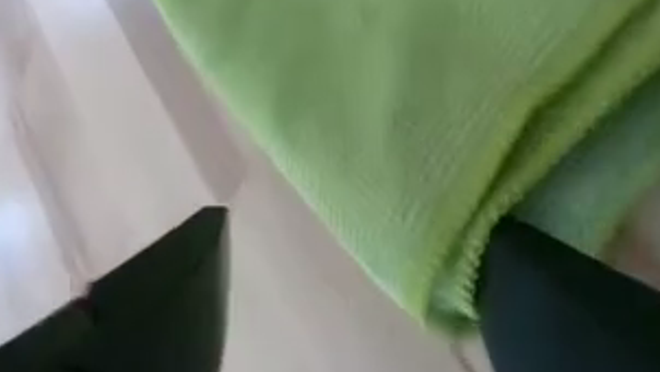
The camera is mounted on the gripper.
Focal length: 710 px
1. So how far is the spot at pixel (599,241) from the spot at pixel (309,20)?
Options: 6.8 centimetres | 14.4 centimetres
6.8 centimetres
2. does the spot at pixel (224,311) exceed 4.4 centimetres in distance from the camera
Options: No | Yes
Yes
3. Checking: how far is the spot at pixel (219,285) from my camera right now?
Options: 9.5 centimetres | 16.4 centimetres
9.5 centimetres
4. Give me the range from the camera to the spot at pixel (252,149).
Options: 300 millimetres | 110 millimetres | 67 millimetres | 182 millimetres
182 millimetres
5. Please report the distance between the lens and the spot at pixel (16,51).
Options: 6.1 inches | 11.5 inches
11.5 inches
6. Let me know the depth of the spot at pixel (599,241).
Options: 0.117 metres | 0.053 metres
0.117 metres
